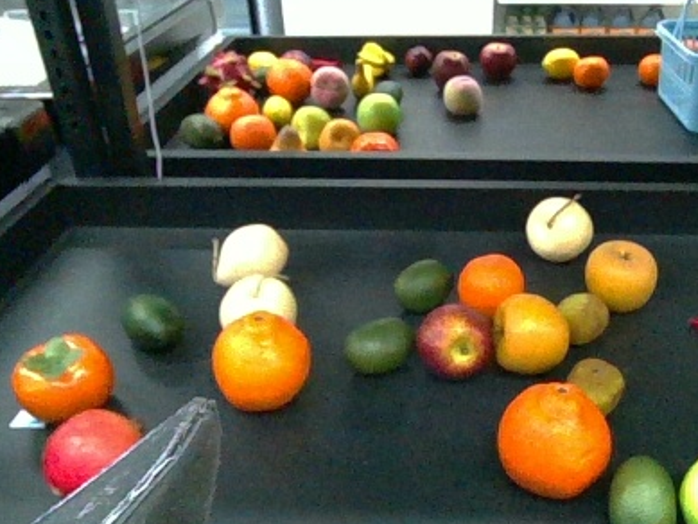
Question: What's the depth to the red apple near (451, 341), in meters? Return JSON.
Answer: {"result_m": 0.73}

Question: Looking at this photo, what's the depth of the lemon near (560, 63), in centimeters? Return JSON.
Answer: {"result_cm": 168}

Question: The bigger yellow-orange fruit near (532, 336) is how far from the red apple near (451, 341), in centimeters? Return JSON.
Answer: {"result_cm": 8}

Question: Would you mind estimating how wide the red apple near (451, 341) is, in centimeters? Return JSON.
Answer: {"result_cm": 8}

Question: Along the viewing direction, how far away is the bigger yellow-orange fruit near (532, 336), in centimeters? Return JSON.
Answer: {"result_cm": 73}

